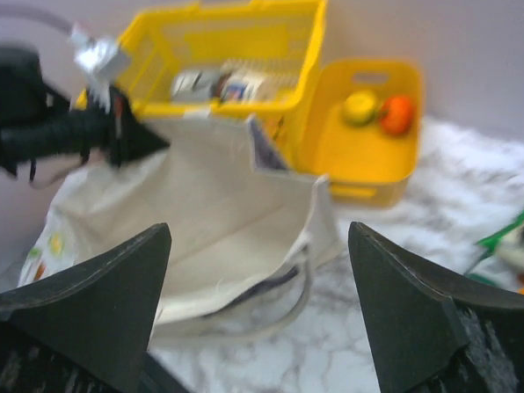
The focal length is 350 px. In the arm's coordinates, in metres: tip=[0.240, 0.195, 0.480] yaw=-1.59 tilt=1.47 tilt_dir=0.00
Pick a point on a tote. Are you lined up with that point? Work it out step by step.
Tote: at (216, 200)
Going straight down, the gripper lands at: (333, 364)
Gap right in the picture ≈ -0.151 m
Gap up in the picture ≈ 0.226 m
Picture right, in the arm's axes = (cos(yaw), sin(yaw)) = (cos(-1.59), sin(-1.59)) = (-0.019, -1.000)
Picture up, in the arm's axes = (-sin(yaw), cos(yaw)) = (1.000, -0.019)
Move = gap right × picture right + gap up × picture up = -0.151 × (-0.019, -1.000) + 0.226 × (1.000, -0.019) = (0.229, 0.147) m
Target = tip + move = (0.240, 0.195) + (0.229, 0.147) = (0.469, 0.342) m
Distance to move = √(0.229² + 0.147²) = 0.272 m
Lined up (within 0.02 m)? 0.272 ≥ 0.02, so no
